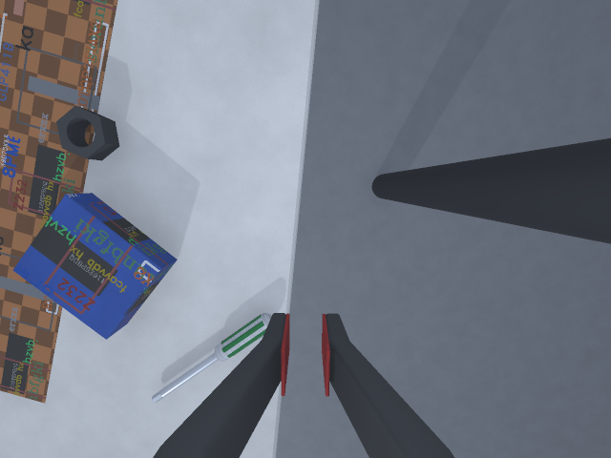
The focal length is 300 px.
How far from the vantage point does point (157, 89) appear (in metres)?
0.225

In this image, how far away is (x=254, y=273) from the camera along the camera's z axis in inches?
9.62

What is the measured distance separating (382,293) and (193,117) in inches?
41.51

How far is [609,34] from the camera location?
39.52 inches

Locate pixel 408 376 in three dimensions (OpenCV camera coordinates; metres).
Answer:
(0.410, 0.590, 1.201)

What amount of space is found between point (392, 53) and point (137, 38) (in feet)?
3.353

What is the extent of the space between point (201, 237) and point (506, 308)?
4.204ft

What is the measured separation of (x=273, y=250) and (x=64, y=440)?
0.856ft

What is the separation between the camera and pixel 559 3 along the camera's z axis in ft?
3.261

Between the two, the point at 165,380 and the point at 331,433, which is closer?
the point at 165,380

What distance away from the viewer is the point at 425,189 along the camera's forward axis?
575mm

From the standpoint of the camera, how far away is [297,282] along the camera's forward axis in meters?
1.156

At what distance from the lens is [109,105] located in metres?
0.228

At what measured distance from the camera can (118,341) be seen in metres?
0.256

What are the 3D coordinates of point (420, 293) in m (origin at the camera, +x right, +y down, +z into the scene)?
(0.440, 0.247, 1.150)

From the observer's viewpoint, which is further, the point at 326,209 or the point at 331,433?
the point at 331,433

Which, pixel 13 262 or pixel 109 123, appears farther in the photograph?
pixel 13 262
